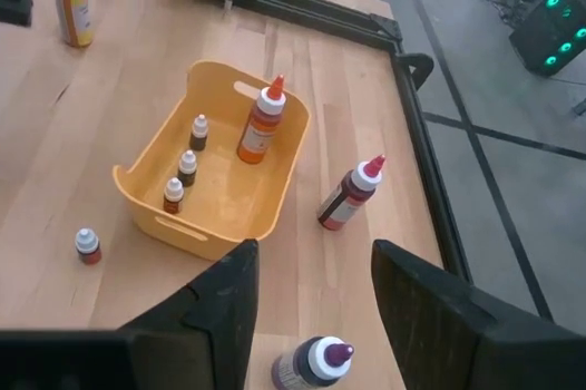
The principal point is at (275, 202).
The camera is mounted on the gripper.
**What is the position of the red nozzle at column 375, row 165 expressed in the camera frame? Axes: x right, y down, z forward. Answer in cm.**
(9.9, -3.2, 35.2)

